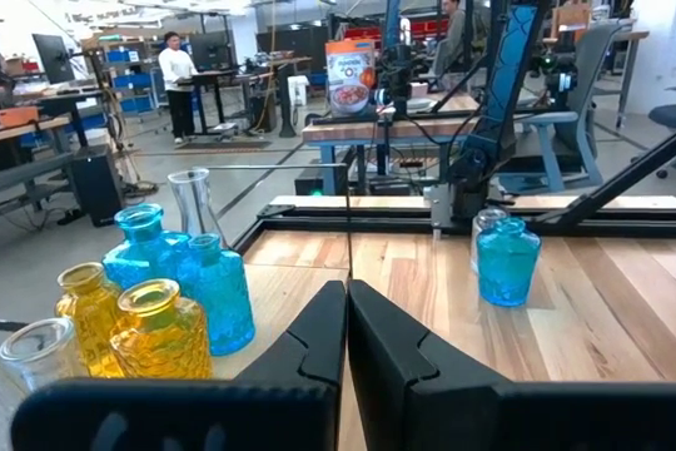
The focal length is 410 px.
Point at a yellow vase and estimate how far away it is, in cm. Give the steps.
Position in the image: (160, 340)
Edge pixels: (118, 329), (205, 329)
Apparent span = 205 − 118 = 87 px
True span ≈ 6.5 cm
Depth = focal length × true span / apparent span = 410 × 6.5 / 87 = 30.6 cm
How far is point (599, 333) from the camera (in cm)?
42.3
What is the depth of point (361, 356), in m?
0.08
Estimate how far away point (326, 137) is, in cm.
177.5
